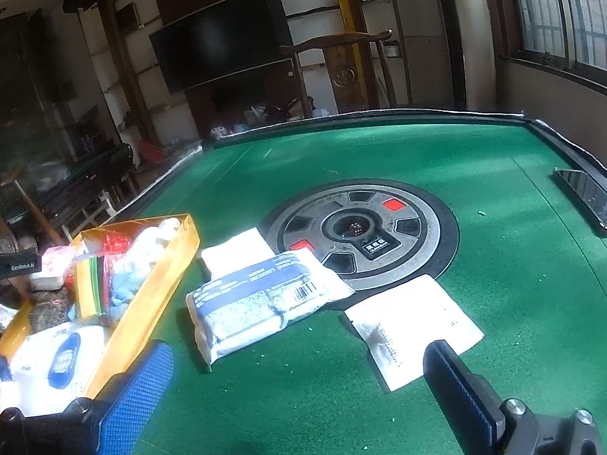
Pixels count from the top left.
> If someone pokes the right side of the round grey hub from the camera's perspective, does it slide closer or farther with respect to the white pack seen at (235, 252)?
Closer
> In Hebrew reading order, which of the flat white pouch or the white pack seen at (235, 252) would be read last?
The white pack
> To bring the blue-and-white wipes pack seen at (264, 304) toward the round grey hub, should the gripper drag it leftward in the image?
No
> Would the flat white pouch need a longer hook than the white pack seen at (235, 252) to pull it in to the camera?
No
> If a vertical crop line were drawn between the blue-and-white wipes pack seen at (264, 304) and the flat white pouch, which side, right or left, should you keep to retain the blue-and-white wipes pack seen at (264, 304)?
Left
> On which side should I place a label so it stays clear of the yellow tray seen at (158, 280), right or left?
Right
